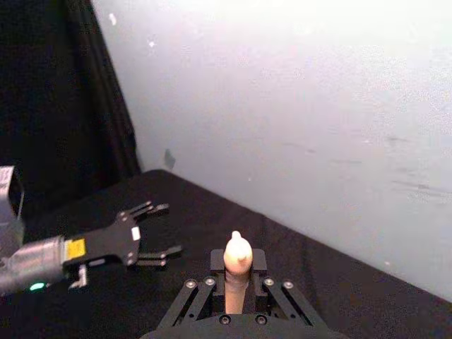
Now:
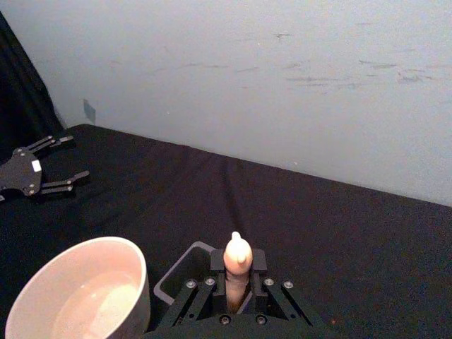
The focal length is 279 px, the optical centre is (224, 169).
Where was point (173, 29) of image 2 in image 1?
[274, 110]
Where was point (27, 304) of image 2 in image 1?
out of view
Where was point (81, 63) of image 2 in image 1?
[173, 119]
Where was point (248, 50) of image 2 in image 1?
[354, 144]
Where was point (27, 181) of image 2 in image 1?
[126, 248]
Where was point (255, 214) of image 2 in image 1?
[342, 318]
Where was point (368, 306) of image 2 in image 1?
out of view
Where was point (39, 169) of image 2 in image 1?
[137, 237]
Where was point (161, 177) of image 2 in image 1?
hidden
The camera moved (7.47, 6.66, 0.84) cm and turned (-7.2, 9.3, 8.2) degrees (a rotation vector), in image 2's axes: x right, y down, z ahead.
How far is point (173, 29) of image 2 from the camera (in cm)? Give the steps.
Match in image 1: (274, 110)
Lens distortion: small
With the camera's turn undone = (274, 110) rotated by (7.2, -9.3, -8.2) degrees = (218, 70)
Parallax in x = 218 - 173 = 45 px
Pixels from centre = 218 - 224 = -6 px
Depth = (focal length * move right - pixels from centre * move ahead) / parallax = (279 * 7.47 - (-6) * 0.84) / 45 = (2084.13 - (-5.04)) / 45 = 2089.17 / 45 = 46.4 cm
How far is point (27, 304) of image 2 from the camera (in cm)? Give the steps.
Match in image 1: out of view, so can't triangulate
Depth by eye ~ 27.3 cm
